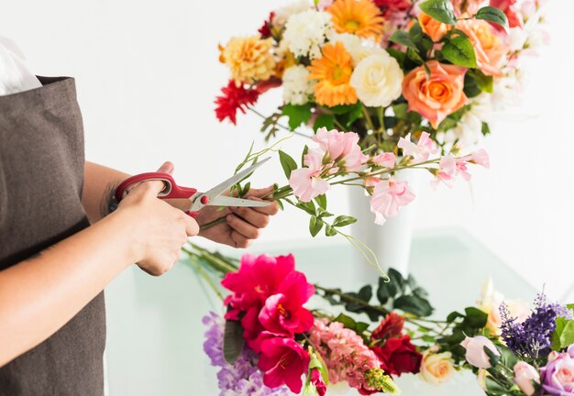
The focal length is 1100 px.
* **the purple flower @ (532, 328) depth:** 1.2 meters.
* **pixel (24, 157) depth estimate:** 1.1 meters.
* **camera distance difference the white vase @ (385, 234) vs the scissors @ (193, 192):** 0.5 meters.
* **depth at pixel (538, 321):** 1.2 meters.
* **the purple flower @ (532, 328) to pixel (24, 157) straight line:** 0.6 meters.
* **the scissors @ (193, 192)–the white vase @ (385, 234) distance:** 0.6 meters.
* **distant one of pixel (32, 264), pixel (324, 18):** Pixel (324, 18).
